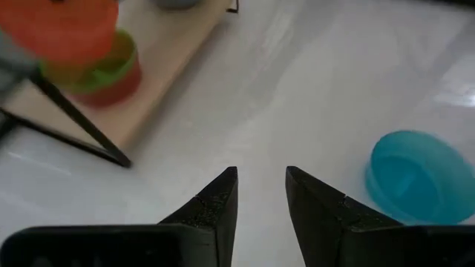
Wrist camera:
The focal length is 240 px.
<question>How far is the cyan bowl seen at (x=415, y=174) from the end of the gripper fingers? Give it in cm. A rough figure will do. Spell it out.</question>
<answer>thirty-two centimetres</answer>
